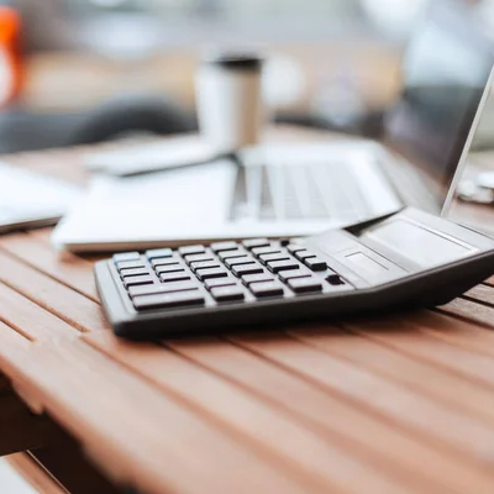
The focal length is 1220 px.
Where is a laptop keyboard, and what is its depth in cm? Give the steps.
Pixel: (297, 193)
Edges: (234, 194), (361, 194)
Apparent size = 361 - 234 = 127 px
Real size ~ 8.9 cm
Depth = focal length * real size / apparent size = 1220 * 8.9 / 127 = 85.5 cm
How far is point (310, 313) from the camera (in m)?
0.624
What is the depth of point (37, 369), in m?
0.585
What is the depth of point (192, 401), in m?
0.558
